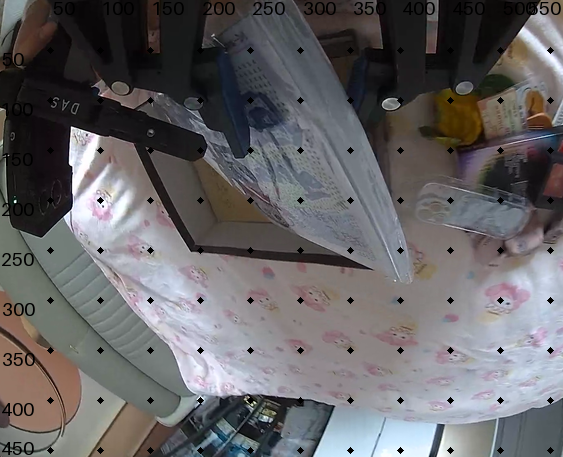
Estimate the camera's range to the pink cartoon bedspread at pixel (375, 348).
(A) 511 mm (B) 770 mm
A
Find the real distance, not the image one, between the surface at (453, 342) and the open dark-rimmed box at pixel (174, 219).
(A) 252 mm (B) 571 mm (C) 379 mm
B
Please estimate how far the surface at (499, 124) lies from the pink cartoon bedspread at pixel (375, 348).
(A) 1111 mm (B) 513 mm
B
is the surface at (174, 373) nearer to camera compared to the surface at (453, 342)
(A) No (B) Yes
A
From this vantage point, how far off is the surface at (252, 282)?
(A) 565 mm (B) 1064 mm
A
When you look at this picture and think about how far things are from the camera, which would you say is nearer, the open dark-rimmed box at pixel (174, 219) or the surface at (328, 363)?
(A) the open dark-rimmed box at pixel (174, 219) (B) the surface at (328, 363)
A
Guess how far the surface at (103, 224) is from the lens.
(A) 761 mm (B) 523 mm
B
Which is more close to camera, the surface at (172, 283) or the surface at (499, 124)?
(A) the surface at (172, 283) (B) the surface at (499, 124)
B
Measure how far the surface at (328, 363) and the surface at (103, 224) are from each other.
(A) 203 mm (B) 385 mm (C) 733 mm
C
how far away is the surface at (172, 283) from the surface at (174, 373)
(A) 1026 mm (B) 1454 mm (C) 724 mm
C
